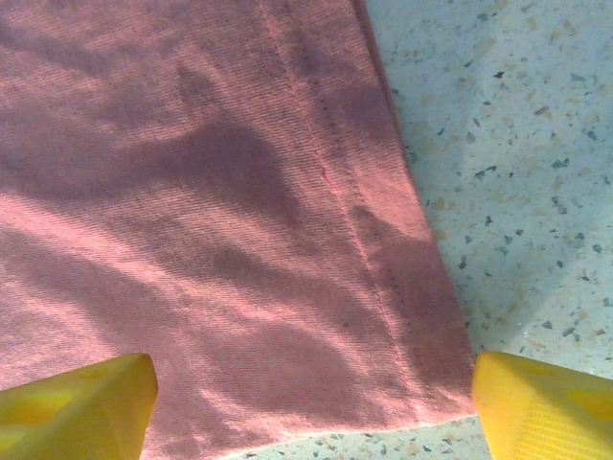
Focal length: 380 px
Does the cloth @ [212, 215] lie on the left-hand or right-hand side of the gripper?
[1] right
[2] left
2
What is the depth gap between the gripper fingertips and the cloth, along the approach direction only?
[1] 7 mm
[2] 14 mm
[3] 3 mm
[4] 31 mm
4
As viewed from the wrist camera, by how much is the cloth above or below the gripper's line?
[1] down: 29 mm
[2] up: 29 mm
2
